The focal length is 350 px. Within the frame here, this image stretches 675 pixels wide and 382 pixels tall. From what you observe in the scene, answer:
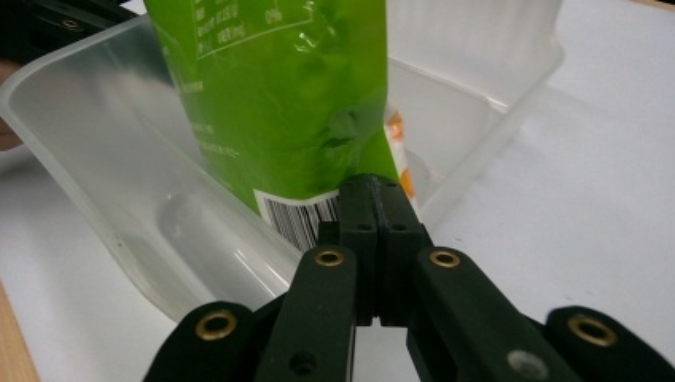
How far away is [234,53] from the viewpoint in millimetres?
102

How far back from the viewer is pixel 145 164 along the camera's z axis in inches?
7.09

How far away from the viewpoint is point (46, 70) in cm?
13.1

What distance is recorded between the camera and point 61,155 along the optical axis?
0.140m

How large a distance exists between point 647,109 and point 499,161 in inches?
4.52

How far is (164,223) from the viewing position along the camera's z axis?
0.640 feet

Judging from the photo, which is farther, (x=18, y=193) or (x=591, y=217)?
(x=18, y=193)

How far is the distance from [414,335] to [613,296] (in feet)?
0.441

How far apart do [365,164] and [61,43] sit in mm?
139

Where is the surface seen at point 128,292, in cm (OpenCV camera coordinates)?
(-10.6, 5.1, 17.5)

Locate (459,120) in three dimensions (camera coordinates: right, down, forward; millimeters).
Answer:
(82, -48, 229)

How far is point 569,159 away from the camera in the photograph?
0.205m

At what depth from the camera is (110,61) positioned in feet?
0.476

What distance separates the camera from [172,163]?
0.191 meters

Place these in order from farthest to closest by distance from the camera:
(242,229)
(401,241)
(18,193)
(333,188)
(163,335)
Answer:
(18,193)
(242,229)
(163,335)
(333,188)
(401,241)

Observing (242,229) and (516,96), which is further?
(516,96)

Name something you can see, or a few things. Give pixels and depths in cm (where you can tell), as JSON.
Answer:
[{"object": "container", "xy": [96, 174], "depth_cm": 16.2}, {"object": "bag", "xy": [279, 96]}]

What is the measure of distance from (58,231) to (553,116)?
1.038 feet
